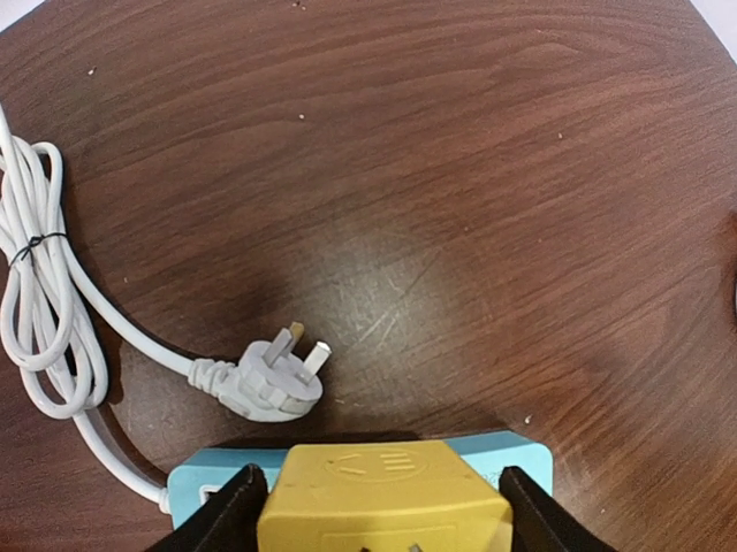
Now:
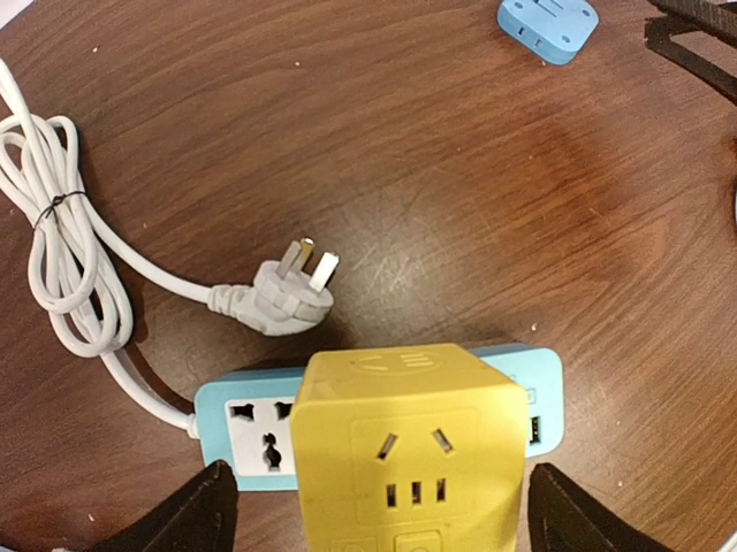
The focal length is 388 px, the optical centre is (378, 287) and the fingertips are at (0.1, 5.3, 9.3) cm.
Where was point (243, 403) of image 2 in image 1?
[218, 489]
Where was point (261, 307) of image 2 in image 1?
[245, 393]
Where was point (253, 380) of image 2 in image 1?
[231, 466]
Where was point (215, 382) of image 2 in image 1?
[191, 463]
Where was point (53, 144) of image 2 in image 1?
[36, 175]
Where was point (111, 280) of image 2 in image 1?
[86, 336]
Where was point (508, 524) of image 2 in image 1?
out of view
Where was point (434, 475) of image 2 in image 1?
out of view
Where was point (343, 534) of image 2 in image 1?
out of view
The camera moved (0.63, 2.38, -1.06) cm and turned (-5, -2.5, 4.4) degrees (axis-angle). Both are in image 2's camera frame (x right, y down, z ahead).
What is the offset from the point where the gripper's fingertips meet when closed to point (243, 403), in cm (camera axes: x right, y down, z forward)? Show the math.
In image 1: (218, 489)
Lens distortion: too large to triangulate
Estimated depth ≈ 14.6 cm
Right of the camera ≈ -5.5 cm
Down from the camera ≈ 4.7 cm
Offset = (right, down, depth) - fingertips = (-5.5, 4.7, 14.6) - (0.1, 5.3, 9.3) = (-5.6, -0.6, 5.3) cm
Between the fingers? no
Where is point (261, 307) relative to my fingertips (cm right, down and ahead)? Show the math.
In image 1: (245, 393)
Lens distortion: too large to triangulate
Estimated depth ≈ 15.7 cm
Right of the camera ≈ -4.9 cm
Down from the camera ≈ 0.8 cm
Offset = (right, down, depth) - fingertips = (-4.9, 0.8, 15.7) - (0.1, 5.3, 9.3) = (-5.0, -4.5, 6.4) cm
Between the fingers? no
